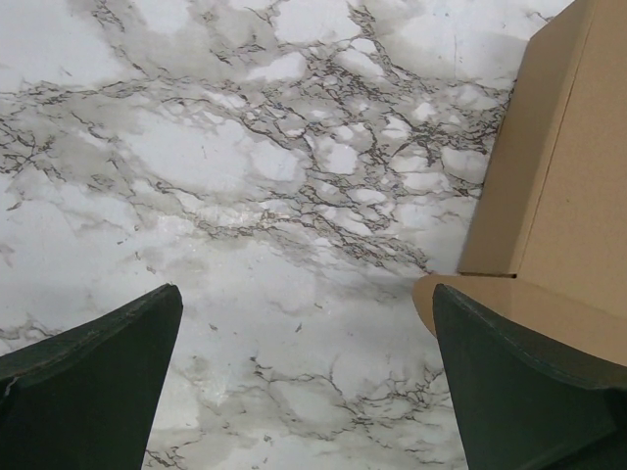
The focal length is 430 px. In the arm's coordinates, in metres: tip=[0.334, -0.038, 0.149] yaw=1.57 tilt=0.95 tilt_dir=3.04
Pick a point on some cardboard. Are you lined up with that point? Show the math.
Cardboard: pixel (601, 257)
Spot straight below the gripper: (286, 282)
Gap right in the image ≈ 0.176 m
Gap up in the image ≈ 0.015 m
Image right, in the arm's axes = (cos(yaw), sin(yaw)) = (cos(1.57), sin(1.57)) = (0.001, 1.000)
Image up, in the arm's axes = (-sin(yaw), cos(yaw)) = (-1.000, 0.001)
Move = gap right * image right + gap up * image up = 0.176 * (0.001, 1.000) + 0.015 * (-1.000, 0.001) = (-0.015, 0.176) m
Goal = tip + move = (0.334, -0.038) + (-0.015, 0.176) = (0.319, 0.138) m
Distance to move = sqrt((-0.015)^2 + 0.176^2) = 0.177 m
Lined up (within 0.02 m)? 0.177 >= 0.02, so no
